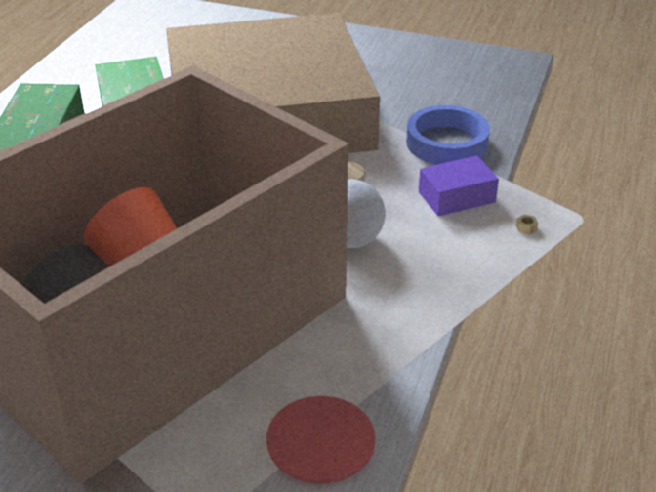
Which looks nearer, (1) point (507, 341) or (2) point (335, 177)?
(2) point (335, 177)

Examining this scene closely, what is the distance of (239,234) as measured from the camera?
0.746m

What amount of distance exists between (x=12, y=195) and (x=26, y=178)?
0.062ft

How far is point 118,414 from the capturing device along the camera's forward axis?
73.2 centimetres

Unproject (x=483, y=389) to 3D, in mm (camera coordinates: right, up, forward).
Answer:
(282, -261, 1746)

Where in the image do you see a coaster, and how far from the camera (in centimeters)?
(320,439), 76.5 centimeters

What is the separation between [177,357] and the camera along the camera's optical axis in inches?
29.73

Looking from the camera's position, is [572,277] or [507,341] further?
[572,277]

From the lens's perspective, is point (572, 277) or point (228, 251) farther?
point (572, 277)

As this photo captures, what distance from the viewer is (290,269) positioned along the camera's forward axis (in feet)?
2.683

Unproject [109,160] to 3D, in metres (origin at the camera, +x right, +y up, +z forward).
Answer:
(-0.197, 0.077, 0.867)

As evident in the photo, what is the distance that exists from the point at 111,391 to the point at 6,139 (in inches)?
15.32

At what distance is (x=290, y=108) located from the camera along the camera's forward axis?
104.9 cm

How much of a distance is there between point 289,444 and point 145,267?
18.9 cm

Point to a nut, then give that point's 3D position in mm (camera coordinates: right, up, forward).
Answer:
(526, 224), at (205, 23, 993)

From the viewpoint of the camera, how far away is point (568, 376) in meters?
1.773

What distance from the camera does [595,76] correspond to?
8.763 feet

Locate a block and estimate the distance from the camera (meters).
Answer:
(458, 185), 0.995 meters

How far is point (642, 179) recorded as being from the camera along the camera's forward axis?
2.277 meters

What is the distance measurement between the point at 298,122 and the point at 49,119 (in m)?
0.332
